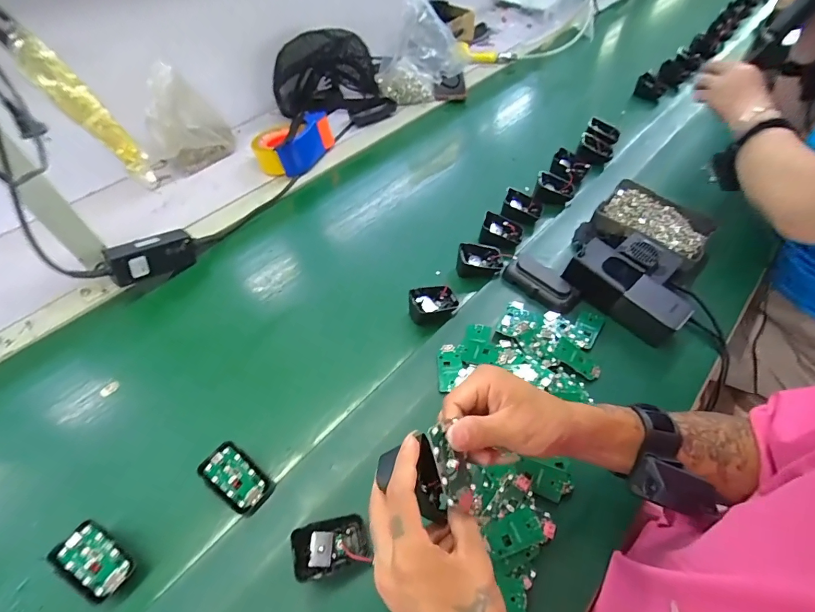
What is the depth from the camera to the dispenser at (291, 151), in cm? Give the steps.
Edge pixels: (257, 163), (332, 132)
Actual size across the line of sight: about 15.9 cm
Size in the image = sqrt((332 - 257)^2 + (163 - 132)^2) = 81 px
Focal length: about 400 px
Depth = focal length * actual size / size in the image = 400 * 15.9 / 81 = 78.5 cm
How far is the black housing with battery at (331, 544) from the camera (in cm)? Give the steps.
Edge pixels: (293, 554), (369, 538)
Actual size across the line of sight: about 7.4 cm
Size in the image = sqrt((369 - 293)^2 + (554 - 538)^2) = 78 px
Depth = focal length * actual size / size in the image = 400 * 7.4 / 78 = 37.9 cm
